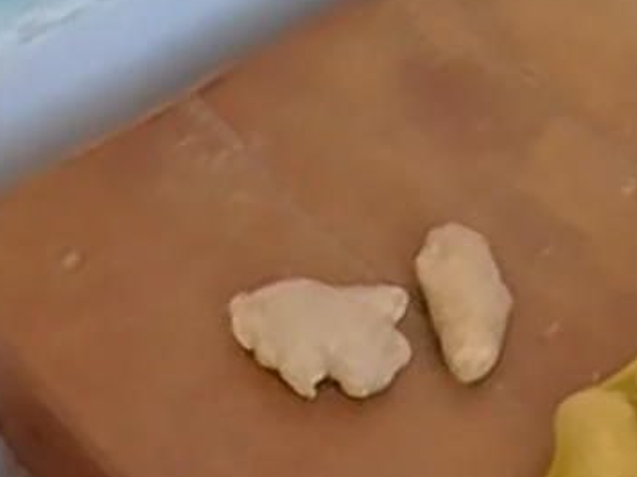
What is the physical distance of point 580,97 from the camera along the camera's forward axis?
563 millimetres

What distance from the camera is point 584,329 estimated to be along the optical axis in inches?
19.27

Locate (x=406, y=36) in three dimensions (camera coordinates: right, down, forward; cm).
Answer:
(3.5, -8.0, 57.7)

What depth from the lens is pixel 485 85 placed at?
56.3 centimetres

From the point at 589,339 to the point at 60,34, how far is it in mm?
226

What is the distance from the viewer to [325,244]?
20.07 inches

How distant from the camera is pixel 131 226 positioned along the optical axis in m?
0.504

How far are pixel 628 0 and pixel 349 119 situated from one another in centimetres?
13.2

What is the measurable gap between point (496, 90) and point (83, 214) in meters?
0.169

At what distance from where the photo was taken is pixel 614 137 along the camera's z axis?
55.1 cm

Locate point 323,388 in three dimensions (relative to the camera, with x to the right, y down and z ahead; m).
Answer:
(0.002, 0.048, 0.460)

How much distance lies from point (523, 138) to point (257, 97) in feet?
0.333

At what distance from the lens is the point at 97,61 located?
568mm

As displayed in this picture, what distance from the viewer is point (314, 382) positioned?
0.457 m

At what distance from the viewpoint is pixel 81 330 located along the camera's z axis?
1.559 ft

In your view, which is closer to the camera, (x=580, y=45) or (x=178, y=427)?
(x=178, y=427)

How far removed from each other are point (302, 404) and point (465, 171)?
0.122 metres

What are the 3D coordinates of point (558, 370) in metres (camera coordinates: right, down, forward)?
(0.080, 0.044, 0.478)

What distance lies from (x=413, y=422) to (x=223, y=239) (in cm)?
9.7

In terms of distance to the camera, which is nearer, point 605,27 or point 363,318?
point 363,318
